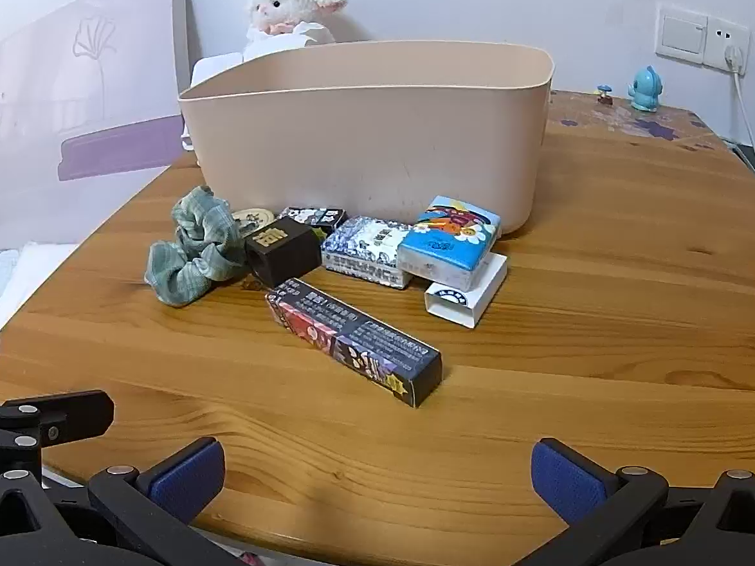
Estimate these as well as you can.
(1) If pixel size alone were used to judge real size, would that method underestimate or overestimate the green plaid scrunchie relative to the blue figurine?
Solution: Overestimate.
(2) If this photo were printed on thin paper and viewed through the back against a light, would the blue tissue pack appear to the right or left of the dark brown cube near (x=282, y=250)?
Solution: Left.
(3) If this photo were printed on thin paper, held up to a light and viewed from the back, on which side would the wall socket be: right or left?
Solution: Left.
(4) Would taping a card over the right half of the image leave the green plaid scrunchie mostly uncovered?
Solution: Yes.
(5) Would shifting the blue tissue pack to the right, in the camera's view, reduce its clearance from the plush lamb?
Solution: No.
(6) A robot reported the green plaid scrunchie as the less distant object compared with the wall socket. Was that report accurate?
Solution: Yes.
